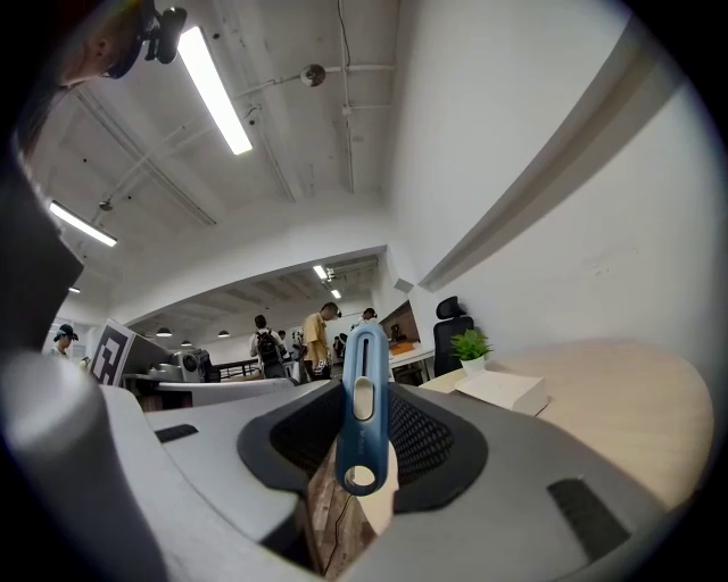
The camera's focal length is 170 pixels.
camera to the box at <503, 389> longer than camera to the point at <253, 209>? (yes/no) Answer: No.
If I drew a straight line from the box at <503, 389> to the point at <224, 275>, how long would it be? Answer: About 3072 mm.
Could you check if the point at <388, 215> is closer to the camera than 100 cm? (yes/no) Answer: No.
